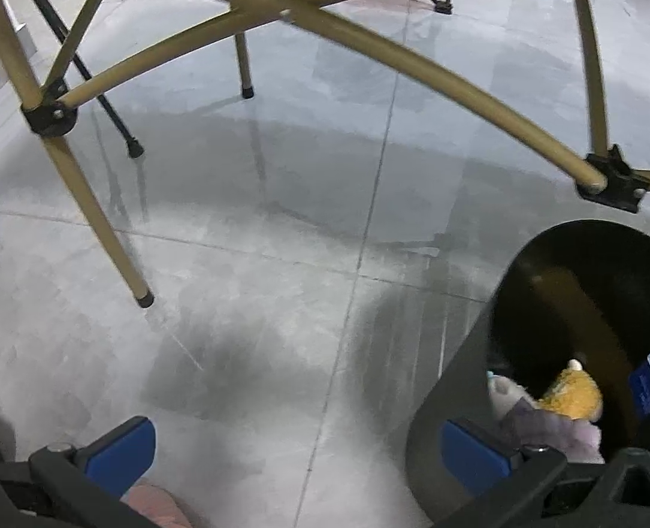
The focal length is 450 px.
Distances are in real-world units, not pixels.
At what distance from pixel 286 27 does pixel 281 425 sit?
2.753ft

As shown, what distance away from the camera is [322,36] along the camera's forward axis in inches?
7.77

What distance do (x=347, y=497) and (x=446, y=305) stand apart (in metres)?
0.257

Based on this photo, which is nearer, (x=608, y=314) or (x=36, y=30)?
(x=608, y=314)

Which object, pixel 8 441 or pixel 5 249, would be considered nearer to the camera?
pixel 8 441

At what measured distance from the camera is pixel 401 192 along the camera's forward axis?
25.00 inches

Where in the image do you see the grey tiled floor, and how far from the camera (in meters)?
(242, 247), 0.582 meters

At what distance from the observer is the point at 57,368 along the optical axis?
0.486 m

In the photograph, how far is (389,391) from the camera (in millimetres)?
481

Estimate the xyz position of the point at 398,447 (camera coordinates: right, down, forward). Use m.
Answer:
(0.081, 0.195, 0.447)

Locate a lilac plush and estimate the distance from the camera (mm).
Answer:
[550, 430], 315 mm

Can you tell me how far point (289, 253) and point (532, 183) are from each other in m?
0.405

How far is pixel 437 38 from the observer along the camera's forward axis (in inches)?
35.03

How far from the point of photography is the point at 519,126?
0.216 meters

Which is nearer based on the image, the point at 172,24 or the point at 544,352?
the point at 544,352

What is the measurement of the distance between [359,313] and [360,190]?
0.642 ft

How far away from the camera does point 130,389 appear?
1.562ft

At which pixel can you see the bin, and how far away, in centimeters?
(457, 391), 26.0 centimeters

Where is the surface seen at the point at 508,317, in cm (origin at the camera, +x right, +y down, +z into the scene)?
(15.6, 4.3, 35.5)

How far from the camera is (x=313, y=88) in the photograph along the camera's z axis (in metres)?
0.769

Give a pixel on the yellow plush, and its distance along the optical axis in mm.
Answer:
(574, 394), 367 mm
